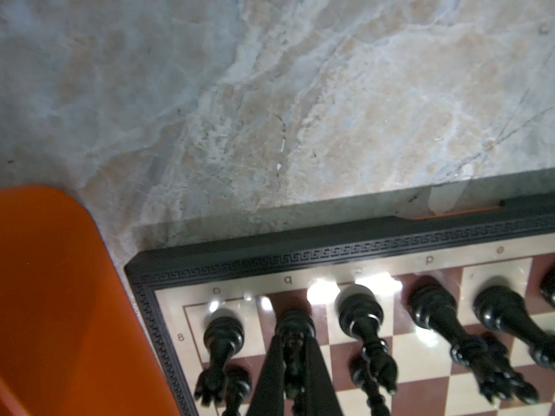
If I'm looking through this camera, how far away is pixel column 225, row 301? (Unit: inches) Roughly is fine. 4 in.
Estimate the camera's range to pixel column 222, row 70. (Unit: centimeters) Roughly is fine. 9 cm.
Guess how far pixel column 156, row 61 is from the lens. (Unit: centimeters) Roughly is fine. 9 cm.
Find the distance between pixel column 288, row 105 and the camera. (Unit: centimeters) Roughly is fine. 10 cm.
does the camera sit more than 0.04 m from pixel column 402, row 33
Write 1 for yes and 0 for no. 1
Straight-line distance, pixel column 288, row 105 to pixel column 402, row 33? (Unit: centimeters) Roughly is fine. 5 cm.
